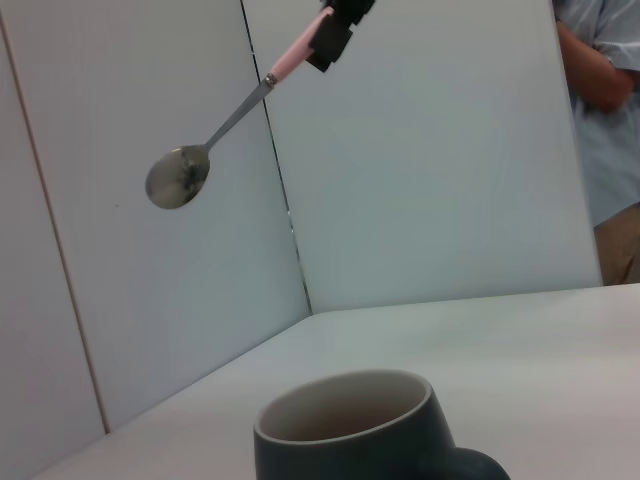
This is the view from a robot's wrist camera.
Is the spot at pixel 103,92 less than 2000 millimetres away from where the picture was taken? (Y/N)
Y.
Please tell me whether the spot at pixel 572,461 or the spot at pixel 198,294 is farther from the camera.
The spot at pixel 198,294.
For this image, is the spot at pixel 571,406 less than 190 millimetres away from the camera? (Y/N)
N.
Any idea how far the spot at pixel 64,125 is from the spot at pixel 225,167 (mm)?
About 240 millimetres.
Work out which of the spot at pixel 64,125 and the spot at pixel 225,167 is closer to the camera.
The spot at pixel 64,125.
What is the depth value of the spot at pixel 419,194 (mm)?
About 808 millimetres.
